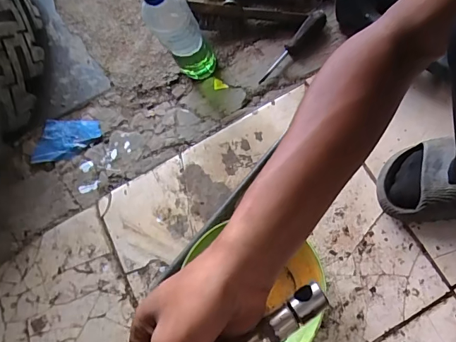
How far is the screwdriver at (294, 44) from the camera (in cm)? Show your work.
Edges: (317, 10), (259, 84)
Actual size across the view ≈ 16.8 cm
Size in pixels = √((317 − 259)² + (84 − 10)²) = 94 px
Focal length ≈ 400 px
Distance = focal length × actual size / size in pixels = 400 × 16.8 / 94 = 71.5 cm
